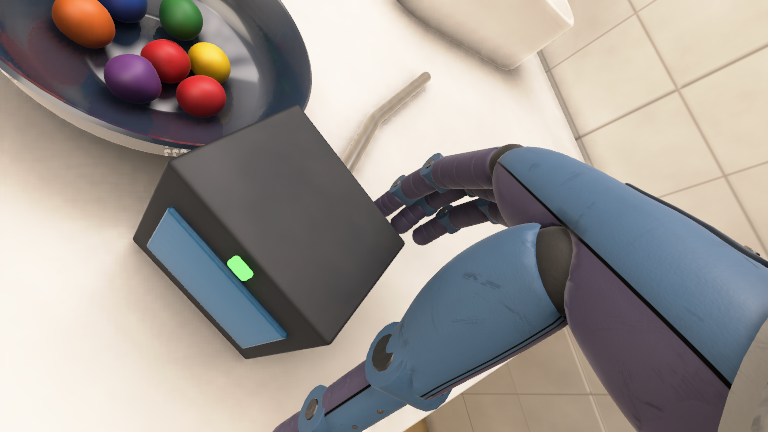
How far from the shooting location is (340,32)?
0.367 meters

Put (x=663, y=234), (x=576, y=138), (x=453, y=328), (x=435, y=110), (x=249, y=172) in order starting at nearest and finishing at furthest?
(x=663, y=234) → (x=453, y=328) → (x=249, y=172) → (x=435, y=110) → (x=576, y=138)

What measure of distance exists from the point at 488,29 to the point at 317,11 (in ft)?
1.056

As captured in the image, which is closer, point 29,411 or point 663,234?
point 663,234

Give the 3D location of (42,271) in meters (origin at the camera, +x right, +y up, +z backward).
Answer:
(-0.153, -0.025, -0.153)

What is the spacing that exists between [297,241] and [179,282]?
84 millimetres

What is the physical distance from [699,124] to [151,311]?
3.096 feet

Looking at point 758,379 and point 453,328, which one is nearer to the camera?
point 758,379

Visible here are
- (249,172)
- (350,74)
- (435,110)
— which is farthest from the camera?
(435,110)

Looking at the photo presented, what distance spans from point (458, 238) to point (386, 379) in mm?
288

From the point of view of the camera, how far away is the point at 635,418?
0.062m

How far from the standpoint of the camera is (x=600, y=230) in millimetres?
74

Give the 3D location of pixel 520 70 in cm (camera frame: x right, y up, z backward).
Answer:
(30.3, 32.3, -75.9)

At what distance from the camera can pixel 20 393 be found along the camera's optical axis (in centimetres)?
13.7

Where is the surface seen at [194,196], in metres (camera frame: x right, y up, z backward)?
(-0.067, 0.007, -0.121)

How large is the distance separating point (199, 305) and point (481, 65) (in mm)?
598

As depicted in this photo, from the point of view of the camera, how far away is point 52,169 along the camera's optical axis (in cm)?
16.8

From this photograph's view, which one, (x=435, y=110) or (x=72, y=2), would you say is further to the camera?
(x=435, y=110)

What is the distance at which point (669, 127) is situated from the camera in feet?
2.376

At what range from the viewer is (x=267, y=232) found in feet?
0.434

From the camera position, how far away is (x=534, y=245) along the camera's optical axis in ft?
0.271

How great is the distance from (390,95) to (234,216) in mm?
300

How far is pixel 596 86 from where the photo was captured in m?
0.820
